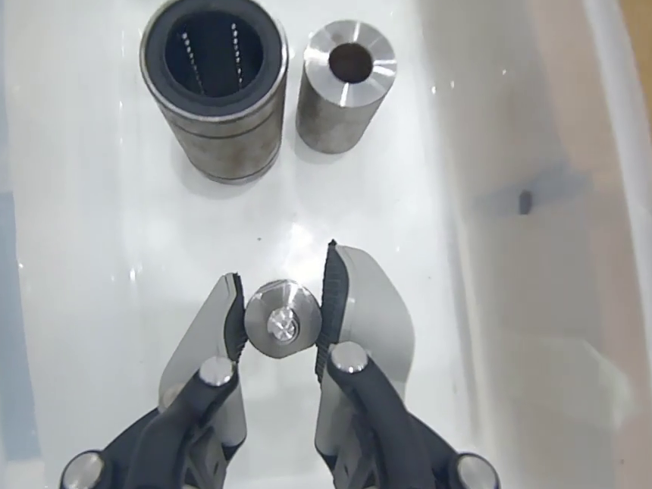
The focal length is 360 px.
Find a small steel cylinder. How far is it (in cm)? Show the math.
Pixel: (350, 64)
Endpoints: (302, 81), (387, 93)
Span in pixels = √((387 − 302)² + (93 − 81)²) = 86 px
Real span ≈ 3.5 cm
Depth = focal length × real span ÷ span in pixels = 360 × 3.5 ÷ 86 = 14.7 cm
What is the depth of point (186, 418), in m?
0.08
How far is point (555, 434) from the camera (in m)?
0.14
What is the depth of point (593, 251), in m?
0.11
